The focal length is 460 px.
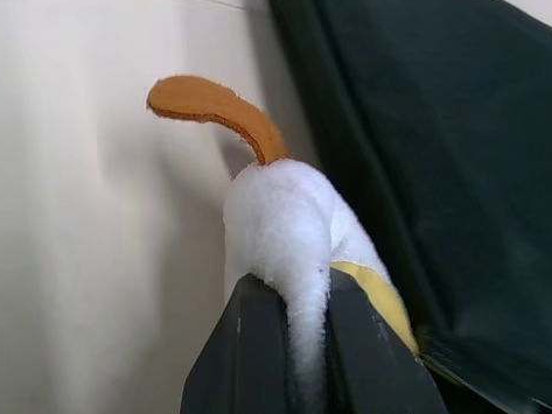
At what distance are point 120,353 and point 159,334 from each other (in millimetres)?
10

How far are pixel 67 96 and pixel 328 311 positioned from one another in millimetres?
103

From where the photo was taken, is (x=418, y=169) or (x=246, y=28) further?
(x=246, y=28)

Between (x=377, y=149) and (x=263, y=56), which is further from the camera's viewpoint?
(x=263, y=56)

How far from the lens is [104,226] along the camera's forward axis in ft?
0.382

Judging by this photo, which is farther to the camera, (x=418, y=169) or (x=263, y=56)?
(x=263, y=56)

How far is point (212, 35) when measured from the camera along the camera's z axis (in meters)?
0.181

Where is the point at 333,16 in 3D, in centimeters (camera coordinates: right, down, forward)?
(1.9, -6.5, 16.2)

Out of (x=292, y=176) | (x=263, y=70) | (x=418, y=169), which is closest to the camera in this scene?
(x=292, y=176)

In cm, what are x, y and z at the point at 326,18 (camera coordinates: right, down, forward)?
(1.7, -6.4, 16.2)

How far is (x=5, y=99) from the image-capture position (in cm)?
12.0

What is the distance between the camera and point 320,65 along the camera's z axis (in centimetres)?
15.5

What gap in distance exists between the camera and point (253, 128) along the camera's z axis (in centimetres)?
10.1

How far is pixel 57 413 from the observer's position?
3.53 inches

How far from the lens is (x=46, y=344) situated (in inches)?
3.75

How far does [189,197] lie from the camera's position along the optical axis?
133 mm

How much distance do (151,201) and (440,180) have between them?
8.1 cm

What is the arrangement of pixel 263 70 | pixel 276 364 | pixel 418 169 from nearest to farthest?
pixel 276 364 < pixel 418 169 < pixel 263 70

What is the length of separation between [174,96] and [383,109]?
2.75 inches

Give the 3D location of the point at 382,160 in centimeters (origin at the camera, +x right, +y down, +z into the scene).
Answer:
(3.0, -1.3, 13.2)

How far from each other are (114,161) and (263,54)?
0.086 meters

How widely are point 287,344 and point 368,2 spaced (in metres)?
0.146

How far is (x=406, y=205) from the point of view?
0.123 meters
